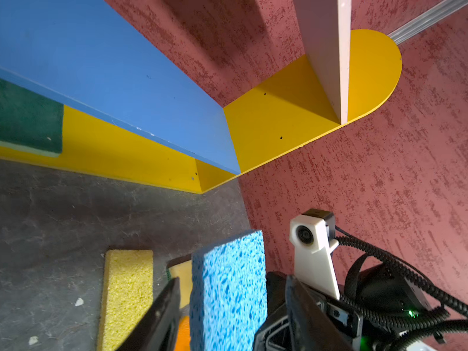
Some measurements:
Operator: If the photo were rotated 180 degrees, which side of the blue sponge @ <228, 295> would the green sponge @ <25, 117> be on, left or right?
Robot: Right.
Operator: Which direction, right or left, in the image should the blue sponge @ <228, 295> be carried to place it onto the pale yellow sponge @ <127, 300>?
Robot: Left.
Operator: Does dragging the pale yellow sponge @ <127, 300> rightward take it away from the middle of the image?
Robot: No.
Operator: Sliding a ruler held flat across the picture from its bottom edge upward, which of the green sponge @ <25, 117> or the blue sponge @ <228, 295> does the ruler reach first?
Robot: The blue sponge.
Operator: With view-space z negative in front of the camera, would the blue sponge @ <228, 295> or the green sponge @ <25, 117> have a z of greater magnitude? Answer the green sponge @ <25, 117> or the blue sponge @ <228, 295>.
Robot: The green sponge.
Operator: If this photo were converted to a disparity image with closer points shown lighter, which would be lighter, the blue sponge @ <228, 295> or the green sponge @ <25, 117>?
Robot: The blue sponge.
